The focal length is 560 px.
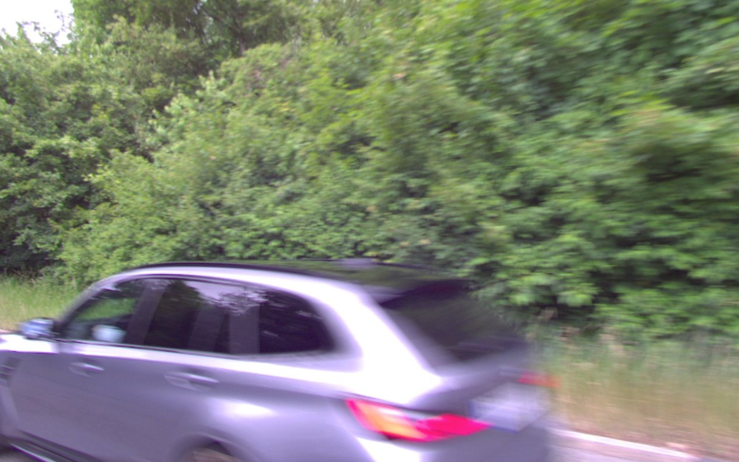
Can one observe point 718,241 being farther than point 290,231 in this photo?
No

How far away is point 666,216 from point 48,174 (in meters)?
13.0

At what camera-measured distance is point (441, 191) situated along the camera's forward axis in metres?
6.49

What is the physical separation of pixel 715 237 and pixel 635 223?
596 mm

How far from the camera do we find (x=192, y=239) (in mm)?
8827

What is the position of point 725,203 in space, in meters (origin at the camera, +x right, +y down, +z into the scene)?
(2.97, -0.22, 5.04)

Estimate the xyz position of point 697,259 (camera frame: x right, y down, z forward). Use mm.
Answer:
(2762, 240, 5055)

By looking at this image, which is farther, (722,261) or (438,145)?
(438,145)

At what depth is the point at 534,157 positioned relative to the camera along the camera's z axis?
601cm

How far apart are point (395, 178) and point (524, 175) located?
152 centimetres

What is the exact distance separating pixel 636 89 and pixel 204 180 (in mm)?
6534

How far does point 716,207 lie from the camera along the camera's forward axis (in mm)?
5036

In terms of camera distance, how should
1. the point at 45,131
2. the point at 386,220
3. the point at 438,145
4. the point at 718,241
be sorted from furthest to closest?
the point at 45,131 > the point at 386,220 > the point at 438,145 > the point at 718,241

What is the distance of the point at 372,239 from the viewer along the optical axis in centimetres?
731

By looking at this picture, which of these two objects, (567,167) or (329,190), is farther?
(329,190)

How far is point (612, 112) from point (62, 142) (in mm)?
11879

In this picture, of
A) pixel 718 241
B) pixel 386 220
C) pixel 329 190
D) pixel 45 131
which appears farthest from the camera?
pixel 45 131

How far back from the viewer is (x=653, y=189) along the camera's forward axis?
17.4ft

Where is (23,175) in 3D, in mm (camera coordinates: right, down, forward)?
(-8404, -1337, 12837)

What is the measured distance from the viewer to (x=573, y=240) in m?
5.62

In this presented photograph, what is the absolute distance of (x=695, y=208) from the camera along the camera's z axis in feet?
16.9

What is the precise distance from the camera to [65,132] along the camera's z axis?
48.8 ft

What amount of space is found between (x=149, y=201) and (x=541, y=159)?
702 centimetres
